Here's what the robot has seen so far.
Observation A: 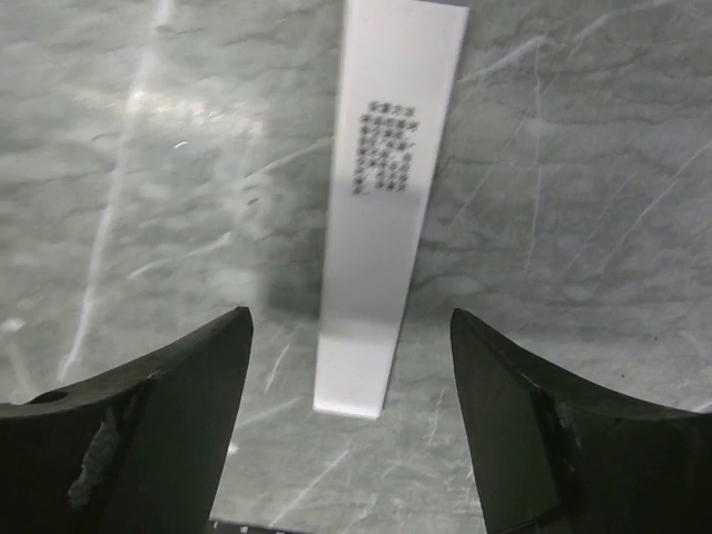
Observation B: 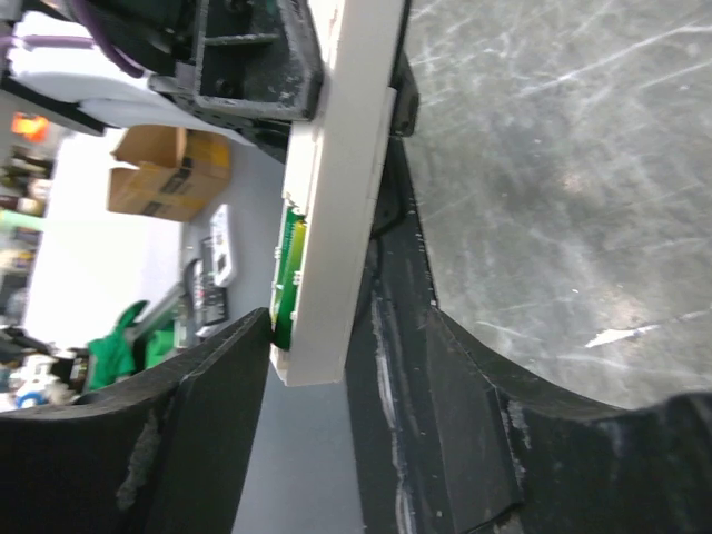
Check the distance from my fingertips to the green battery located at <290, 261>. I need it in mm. 28 mm
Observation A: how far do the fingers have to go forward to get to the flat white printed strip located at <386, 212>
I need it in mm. 18 mm
